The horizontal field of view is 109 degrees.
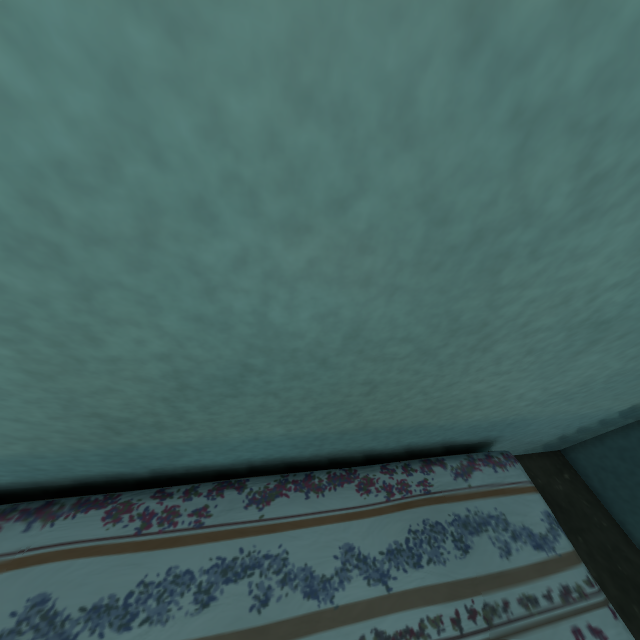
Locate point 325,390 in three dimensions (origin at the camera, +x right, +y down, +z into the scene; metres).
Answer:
(0.009, 0.119, 0.381)

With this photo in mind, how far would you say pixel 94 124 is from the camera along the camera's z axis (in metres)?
0.13

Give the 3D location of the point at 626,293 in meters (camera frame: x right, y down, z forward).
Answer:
(0.408, -0.035, 0.302)

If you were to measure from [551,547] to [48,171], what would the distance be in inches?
41.42

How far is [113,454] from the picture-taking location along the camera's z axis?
45.3cm

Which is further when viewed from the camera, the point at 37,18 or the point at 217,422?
the point at 217,422

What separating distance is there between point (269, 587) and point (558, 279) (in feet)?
2.28

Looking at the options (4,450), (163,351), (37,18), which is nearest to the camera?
(37,18)

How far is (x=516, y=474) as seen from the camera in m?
0.66

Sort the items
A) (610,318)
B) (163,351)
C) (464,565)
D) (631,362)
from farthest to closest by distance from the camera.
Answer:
(464,565) > (631,362) > (610,318) > (163,351)

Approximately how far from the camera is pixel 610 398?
1.998 ft

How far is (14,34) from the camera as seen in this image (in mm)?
107

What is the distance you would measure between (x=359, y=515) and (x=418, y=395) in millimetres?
341

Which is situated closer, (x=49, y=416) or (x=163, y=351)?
(x=163, y=351)

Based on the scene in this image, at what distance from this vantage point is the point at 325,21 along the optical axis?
115 mm

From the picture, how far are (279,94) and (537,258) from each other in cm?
28.5

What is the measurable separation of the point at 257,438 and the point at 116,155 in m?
0.50

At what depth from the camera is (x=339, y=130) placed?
0.15 meters

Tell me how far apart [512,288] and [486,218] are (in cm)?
11.6

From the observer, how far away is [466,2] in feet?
0.38

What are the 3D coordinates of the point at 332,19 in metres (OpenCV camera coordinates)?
(0.006, -0.153, 0.115)

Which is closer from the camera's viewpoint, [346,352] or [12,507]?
[346,352]

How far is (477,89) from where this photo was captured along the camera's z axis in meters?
0.14
